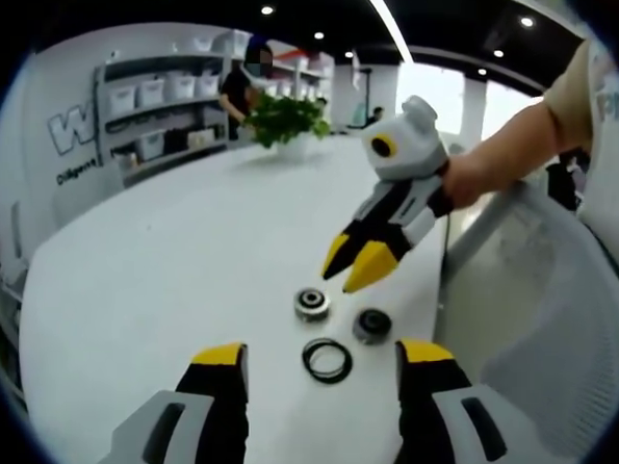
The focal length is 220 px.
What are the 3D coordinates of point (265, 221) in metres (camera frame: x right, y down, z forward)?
(-0.089, -0.023, 0.445)

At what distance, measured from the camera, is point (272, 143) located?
84.7cm

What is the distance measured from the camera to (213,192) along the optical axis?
60.5 centimetres

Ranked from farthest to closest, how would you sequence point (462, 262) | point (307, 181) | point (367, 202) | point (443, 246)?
point (307, 181), point (443, 246), point (462, 262), point (367, 202)

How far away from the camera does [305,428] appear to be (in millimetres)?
132

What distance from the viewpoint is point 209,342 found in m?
0.20

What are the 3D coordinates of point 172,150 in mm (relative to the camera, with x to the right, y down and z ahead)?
(-1443, -870, 1885)

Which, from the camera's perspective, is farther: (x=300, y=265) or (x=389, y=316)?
(x=300, y=265)

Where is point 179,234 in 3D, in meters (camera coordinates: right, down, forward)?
(-0.270, 0.003, 0.402)

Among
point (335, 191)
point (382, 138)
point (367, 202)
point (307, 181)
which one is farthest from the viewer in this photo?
point (307, 181)

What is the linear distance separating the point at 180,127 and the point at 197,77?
70.8 cm

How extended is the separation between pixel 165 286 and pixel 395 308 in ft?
1.07

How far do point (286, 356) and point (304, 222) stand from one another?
28.1 cm

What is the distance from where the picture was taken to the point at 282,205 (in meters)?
0.51

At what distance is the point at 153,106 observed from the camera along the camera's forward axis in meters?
1.37

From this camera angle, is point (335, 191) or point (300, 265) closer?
point (300, 265)

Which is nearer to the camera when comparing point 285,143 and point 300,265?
point 300,265

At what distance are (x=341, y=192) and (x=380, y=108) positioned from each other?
4.26 metres

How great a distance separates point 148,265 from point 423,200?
42.1 centimetres

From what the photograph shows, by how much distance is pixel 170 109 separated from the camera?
1.76m

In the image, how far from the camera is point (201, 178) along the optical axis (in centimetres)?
75.7

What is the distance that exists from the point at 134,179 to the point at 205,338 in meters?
2.48

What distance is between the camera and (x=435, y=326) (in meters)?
0.22
